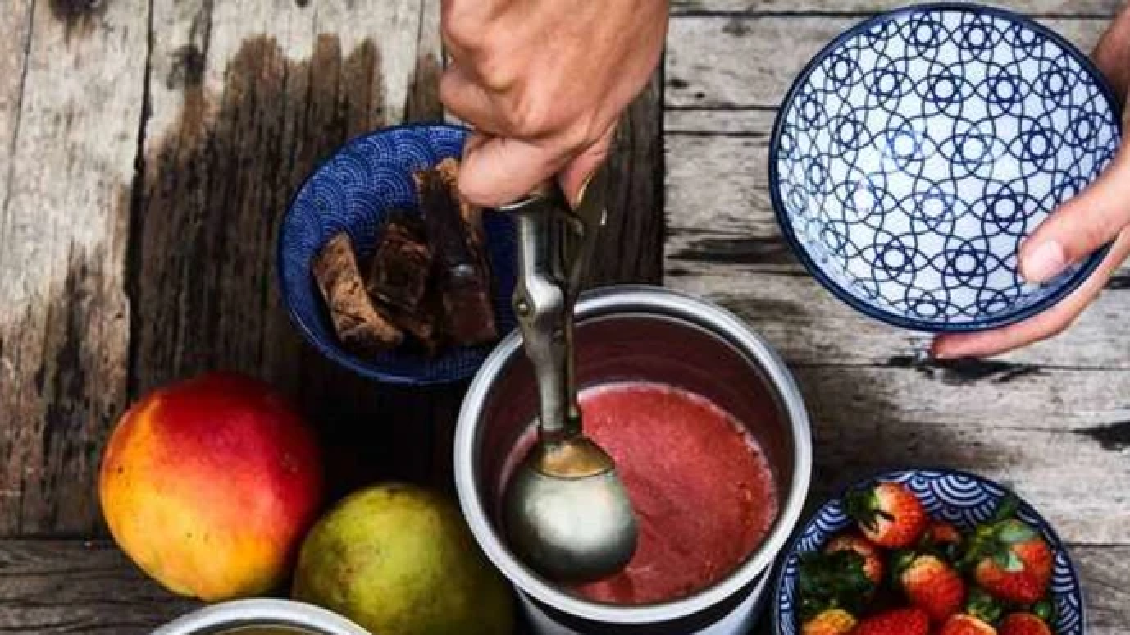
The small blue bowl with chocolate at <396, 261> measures 10.4 cm across.
